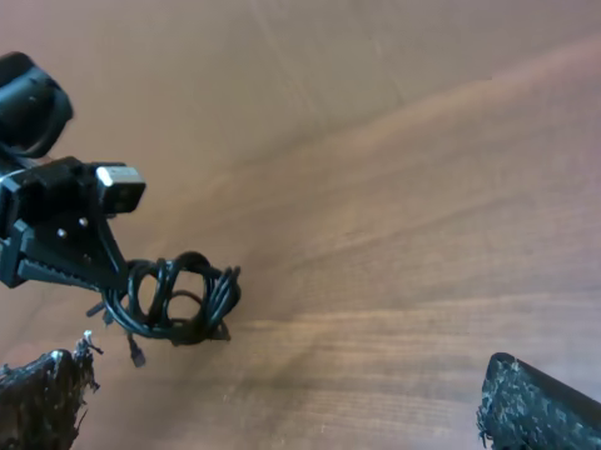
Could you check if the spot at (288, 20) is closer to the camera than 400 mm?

No

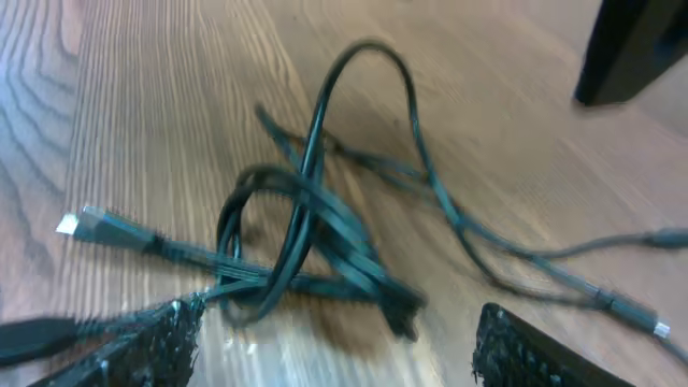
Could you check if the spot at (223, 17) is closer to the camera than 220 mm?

No

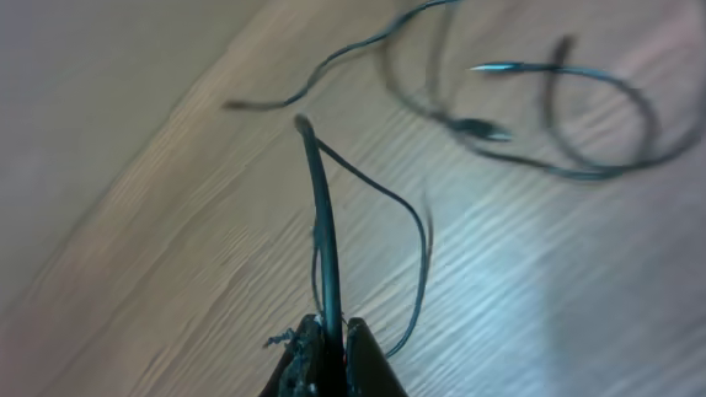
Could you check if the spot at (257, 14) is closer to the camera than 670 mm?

Yes

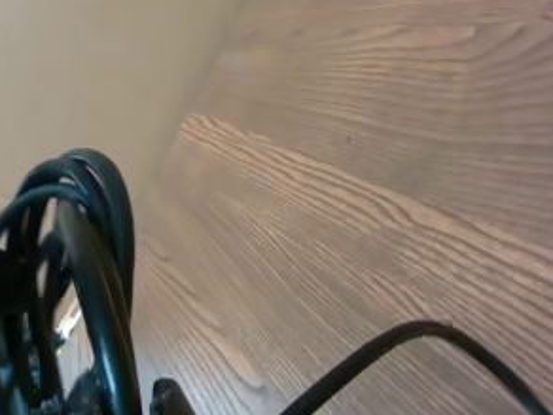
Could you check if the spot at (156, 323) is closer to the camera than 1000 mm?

Yes

